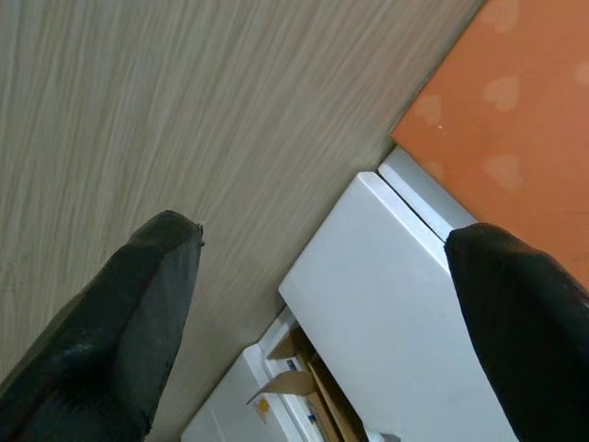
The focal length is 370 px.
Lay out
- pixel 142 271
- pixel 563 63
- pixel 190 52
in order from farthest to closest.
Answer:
1. pixel 563 63
2. pixel 190 52
3. pixel 142 271

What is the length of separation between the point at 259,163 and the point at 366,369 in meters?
0.195

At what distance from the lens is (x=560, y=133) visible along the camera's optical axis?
20.8cm

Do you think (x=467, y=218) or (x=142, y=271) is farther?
(x=467, y=218)

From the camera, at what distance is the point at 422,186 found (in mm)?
274

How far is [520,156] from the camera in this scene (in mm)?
223

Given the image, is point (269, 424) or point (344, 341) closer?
point (344, 341)

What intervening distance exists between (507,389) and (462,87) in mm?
213

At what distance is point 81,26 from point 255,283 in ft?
0.820

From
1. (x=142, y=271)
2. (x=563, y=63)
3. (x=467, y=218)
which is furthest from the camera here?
(x=467, y=218)

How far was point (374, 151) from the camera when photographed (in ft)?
0.880

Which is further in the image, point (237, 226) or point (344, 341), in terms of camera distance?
point (344, 341)

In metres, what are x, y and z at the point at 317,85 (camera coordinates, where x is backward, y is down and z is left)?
(-0.189, -0.066, -0.012)

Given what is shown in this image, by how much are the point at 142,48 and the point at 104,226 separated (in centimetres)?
8.9

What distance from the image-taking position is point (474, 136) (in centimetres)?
23.9

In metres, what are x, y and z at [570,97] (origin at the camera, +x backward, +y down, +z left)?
(-0.203, -0.065, -0.149)

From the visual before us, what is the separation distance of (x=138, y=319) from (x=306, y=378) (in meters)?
0.376

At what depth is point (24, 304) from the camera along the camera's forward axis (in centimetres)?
18.9

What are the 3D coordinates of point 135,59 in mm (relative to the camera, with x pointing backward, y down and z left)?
(-129, -54, 55)

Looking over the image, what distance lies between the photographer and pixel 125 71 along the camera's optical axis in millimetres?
130

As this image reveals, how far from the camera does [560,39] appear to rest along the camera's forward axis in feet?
0.667

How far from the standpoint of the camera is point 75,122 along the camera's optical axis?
0.438ft
